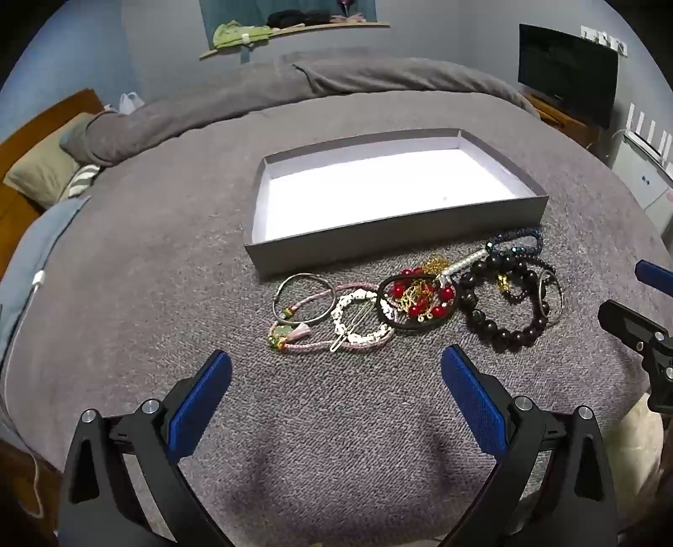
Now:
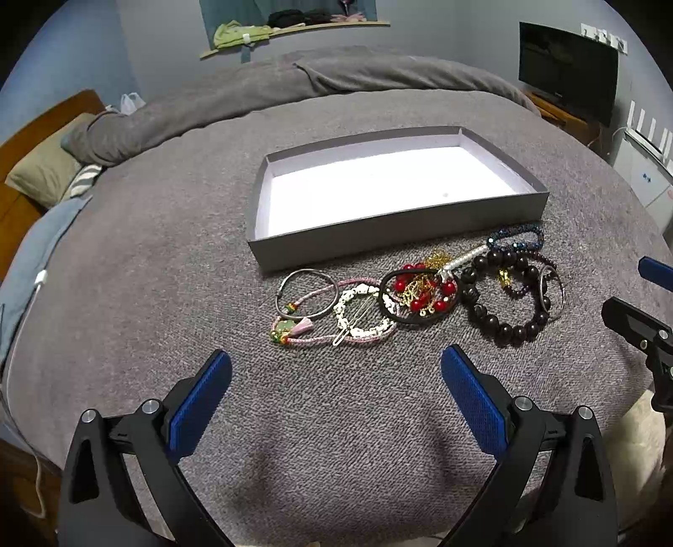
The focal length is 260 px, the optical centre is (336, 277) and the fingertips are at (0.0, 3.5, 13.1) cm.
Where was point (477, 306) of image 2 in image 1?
[475, 311]
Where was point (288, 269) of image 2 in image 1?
[286, 274]
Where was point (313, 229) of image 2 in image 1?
[312, 234]
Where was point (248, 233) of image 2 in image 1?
[246, 236]
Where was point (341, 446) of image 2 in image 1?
[338, 451]
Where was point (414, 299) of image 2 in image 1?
[412, 304]
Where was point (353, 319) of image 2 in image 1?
[350, 325]
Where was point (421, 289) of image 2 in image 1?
[419, 294]
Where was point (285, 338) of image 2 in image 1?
[282, 343]
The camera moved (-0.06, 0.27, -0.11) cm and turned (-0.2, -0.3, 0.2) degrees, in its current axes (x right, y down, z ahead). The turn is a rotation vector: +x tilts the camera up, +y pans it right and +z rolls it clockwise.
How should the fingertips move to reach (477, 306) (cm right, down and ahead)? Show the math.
Match in image 1: (475, 311)
Lens distortion: too large to triangulate
Estimated depth ≈ 17.0 cm
Right of the camera ≈ 10.4 cm
Down from the camera ≈ 2.1 cm
Offset = (right, down, depth) − fingertips = (10.4, 2.1, 17.0) − (0.0, 3.5, 13.1) = (10.4, -1.4, 3.9) cm
If I closed now, would that point be between the fingertips? no
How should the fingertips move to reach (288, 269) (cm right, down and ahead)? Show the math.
Match in image 1: (286, 274)
Lens distortion: small
With the camera's turn undone = (286, 274) rotated by (0.2, 0.3, -0.2) degrees = (287, 273)
Shift in y = 273 − 269 = 4 px, too small to triangulate
Estimated depth ≈ 21.2 cm
Right of the camera = (x − centre x) × depth ÷ focal length = (288 − 336) × 21.2 ÷ 260 = -3.9 cm
Down from the camera = (y − centre y) × depth ÷ focal length = (269 − 277) × 21.2 ÷ 260 = -0.7 cm
Offset = (right, down, depth) − fingertips = (-3.9, -0.7, 21.2) − (0.0, 3.5, 13.1) = (-3.9, -4.2, 8.1) cm
If I closed now, would that point be between the fingertips? no
